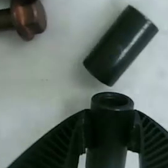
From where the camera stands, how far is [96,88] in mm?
141

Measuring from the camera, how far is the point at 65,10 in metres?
0.132

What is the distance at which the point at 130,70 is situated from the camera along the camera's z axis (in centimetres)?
13.7

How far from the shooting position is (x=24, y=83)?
144 mm

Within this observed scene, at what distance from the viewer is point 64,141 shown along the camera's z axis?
0.354 ft

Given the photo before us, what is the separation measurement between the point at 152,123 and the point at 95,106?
0.026 m

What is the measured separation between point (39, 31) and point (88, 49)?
2.5 centimetres

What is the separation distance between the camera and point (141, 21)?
0.115m

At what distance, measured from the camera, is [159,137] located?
107mm

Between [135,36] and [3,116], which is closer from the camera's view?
[135,36]

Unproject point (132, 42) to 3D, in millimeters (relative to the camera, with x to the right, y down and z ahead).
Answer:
(21, -18, 117)

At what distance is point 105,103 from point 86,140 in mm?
18

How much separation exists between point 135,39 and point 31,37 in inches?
1.85

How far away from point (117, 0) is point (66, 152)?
0.073 meters

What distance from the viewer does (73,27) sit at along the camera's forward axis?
0.134m

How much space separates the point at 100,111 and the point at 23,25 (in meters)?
0.049

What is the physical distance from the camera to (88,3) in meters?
0.131

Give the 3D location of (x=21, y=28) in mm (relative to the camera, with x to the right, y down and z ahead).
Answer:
(-26, -24, 121)

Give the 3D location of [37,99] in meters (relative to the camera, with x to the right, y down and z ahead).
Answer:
(-0.024, 0.008, 0.145)
